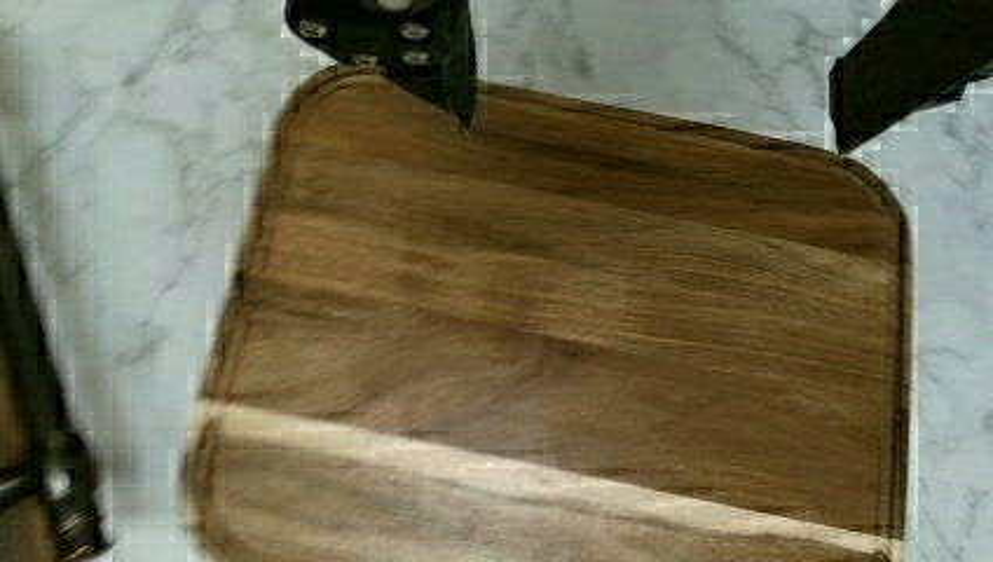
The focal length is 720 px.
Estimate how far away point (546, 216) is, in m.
0.424
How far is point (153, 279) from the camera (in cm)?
41.5
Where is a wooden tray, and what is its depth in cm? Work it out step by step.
Location: (560, 364)
Edges: (226, 316), (905, 316)
Size in pixels = 905 - 226 = 679 px
Real size ≈ 38.8 cm
Depth = focal length · real size / size in pixels = 720 · 38.8 / 679 = 41.1 cm
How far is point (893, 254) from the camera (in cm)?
43.1
